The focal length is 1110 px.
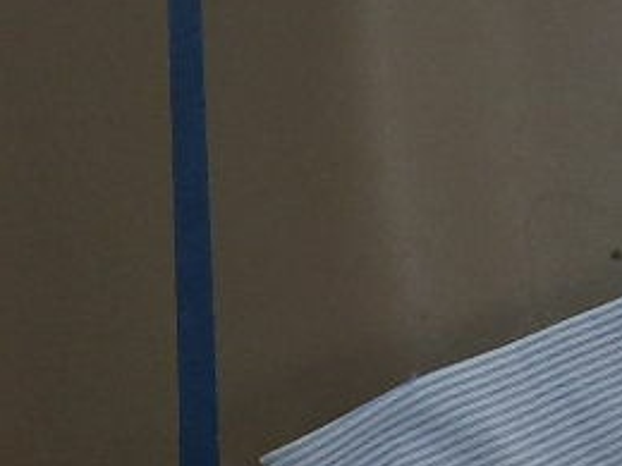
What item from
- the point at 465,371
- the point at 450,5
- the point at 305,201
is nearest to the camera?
the point at 465,371

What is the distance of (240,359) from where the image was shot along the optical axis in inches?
11.71

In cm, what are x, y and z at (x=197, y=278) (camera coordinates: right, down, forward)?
(-3.1, 1.3, 30.7)

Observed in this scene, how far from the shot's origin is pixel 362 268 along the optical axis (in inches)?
12.25

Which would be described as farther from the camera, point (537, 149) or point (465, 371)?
point (537, 149)

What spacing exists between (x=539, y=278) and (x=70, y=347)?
13.1cm

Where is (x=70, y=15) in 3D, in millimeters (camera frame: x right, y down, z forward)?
(-72, -65, 343)

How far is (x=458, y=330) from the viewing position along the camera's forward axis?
305 mm

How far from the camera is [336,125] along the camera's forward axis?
0.330m

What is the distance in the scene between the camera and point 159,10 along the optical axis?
0.345 metres

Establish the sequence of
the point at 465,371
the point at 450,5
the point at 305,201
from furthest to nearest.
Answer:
the point at 450,5, the point at 305,201, the point at 465,371

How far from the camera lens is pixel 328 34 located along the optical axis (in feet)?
1.126

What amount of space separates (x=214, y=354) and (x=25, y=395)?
0.164 feet

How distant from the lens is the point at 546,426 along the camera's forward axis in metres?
0.290

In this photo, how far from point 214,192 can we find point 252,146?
0.018 m

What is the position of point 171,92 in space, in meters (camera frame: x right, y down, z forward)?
(-0.041, -0.041, 0.333)

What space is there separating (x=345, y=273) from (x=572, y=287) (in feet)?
0.212

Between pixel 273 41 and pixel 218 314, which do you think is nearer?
pixel 218 314

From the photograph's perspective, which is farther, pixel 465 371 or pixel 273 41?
pixel 273 41

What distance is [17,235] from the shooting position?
31.0 centimetres

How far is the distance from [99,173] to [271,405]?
0.084 meters

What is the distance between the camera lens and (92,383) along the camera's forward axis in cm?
29.2

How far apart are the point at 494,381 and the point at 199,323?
81 mm
